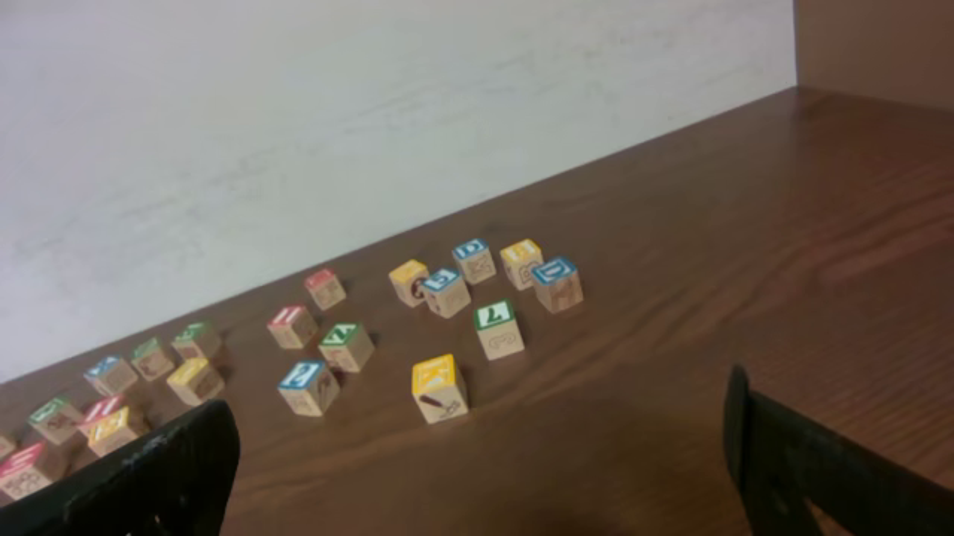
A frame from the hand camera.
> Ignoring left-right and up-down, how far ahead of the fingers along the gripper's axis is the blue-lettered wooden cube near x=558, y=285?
273 millimeters
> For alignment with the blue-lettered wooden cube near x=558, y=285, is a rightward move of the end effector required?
yes
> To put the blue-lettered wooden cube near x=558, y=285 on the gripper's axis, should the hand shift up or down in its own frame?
down
